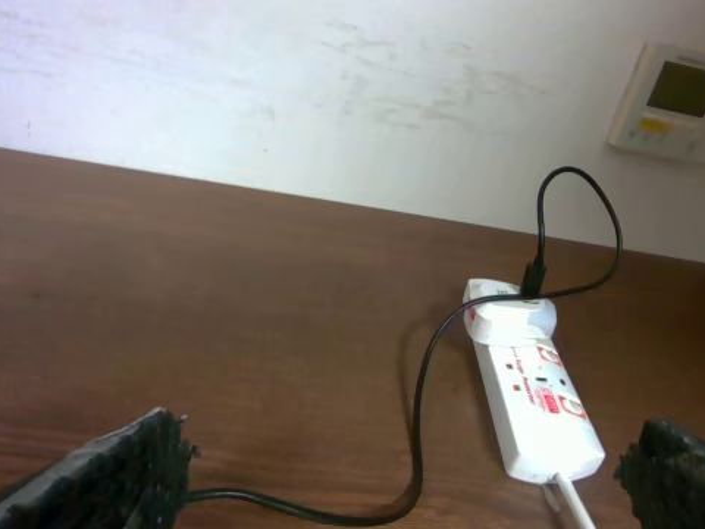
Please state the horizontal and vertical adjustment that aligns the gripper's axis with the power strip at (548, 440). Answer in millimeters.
To center the power strip at (548, 440) on the tool axis, the gripper moves 86 millimeters right and 157 millimeters down.
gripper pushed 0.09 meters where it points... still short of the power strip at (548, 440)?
yes
